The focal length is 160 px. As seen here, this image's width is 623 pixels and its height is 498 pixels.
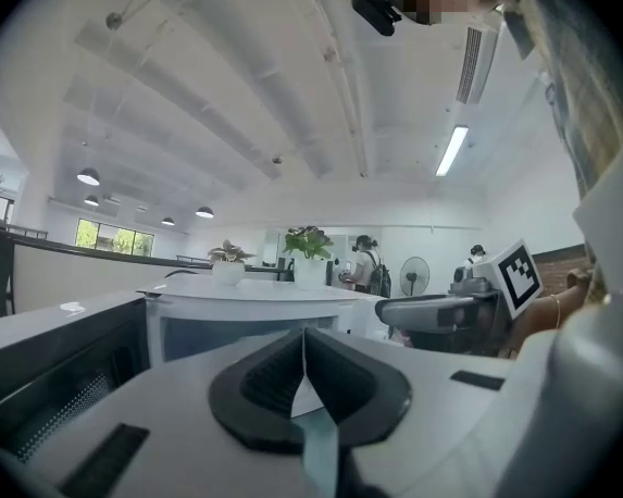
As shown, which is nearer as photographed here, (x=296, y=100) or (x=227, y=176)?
(x=296, y=100)

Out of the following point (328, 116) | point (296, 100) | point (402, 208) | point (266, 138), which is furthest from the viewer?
point (402, 208)

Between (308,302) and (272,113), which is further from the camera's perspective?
(272,113)

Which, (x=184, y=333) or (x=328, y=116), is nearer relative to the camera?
(x=184, y=333)

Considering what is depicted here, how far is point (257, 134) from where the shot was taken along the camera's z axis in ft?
9.341

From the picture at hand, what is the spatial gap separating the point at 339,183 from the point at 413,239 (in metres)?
2.249

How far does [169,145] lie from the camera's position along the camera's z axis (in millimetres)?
2601

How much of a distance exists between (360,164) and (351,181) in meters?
0.686

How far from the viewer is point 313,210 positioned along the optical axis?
13.715 feet

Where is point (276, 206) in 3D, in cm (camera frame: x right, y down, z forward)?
(-98.7, -122.9, 450.2)

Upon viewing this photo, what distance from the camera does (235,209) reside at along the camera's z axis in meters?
4.858

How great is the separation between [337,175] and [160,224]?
5918mm

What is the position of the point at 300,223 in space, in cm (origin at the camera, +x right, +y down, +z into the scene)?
(-28.4, -67.5, 426.6)

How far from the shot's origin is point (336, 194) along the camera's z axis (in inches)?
158.77

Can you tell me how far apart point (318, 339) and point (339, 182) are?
439.9cm

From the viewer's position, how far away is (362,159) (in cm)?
307.1

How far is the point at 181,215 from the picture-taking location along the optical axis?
4.753 metres

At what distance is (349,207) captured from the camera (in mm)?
3892

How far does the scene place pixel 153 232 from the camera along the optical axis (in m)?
4.097

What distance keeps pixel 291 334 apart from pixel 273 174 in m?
4.818

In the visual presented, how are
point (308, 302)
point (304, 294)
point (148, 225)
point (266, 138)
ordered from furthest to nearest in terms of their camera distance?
point (148, 225), point (266, 138), point (304, 294), point (308, 302)

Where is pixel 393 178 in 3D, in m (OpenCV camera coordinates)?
(1.974, -1.667, 3.548)

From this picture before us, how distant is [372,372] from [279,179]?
16.583 feet
